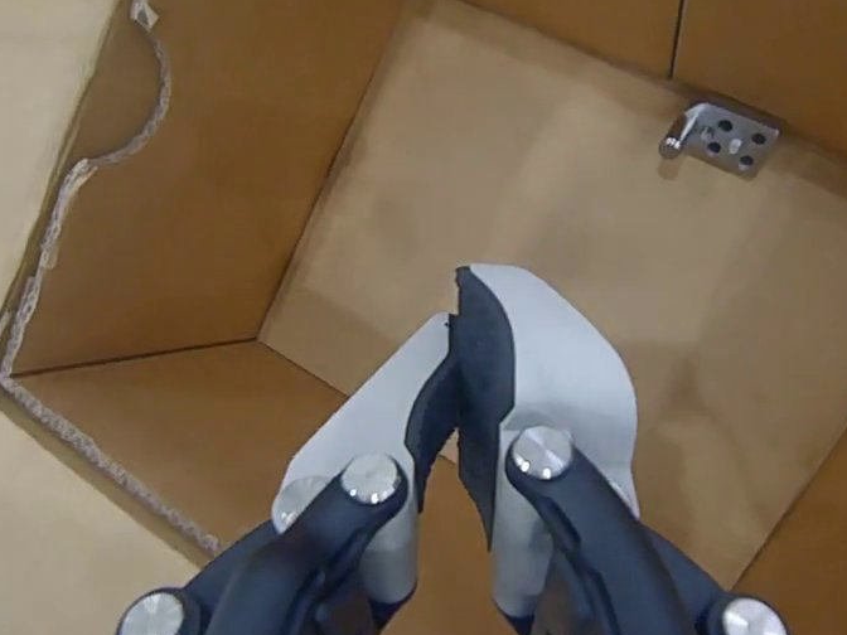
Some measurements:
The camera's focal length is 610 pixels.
Prompt: Could you tell me whether the small metal bracket would fit into a gap 2.1 inches wide? Return a boolean.
Response: true

Prompt: How far does the small metal bracket lie from the point of view of this shot?
Response: 10.6 inches

Prompt: I need the length of the small metal bracket.
Response: 1.8 inches

Prompt: What's the depth to the box?
Response: 9.9 inches

